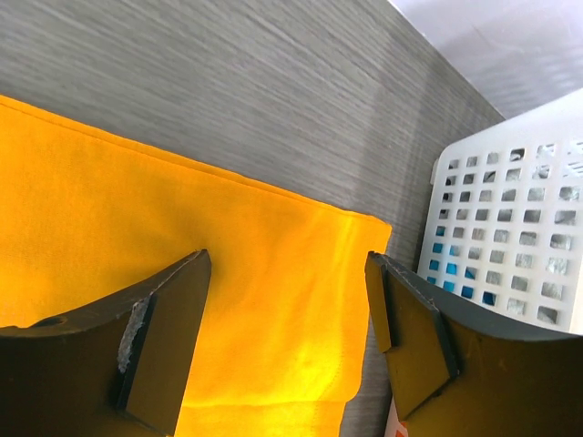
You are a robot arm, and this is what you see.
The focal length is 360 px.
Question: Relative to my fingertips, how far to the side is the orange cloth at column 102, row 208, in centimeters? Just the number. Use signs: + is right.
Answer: -6.6

